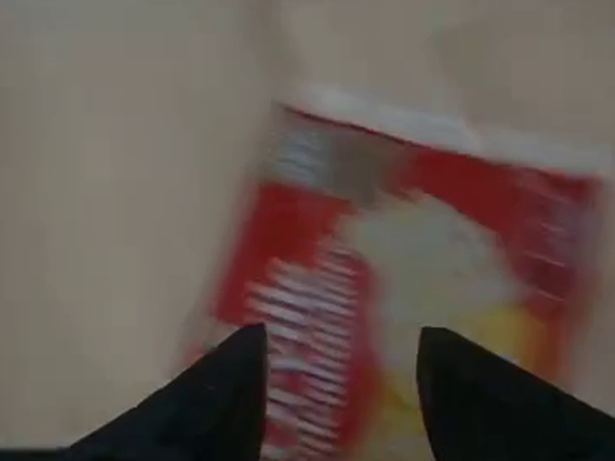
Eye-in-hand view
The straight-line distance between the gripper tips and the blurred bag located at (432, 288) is 0.066m.
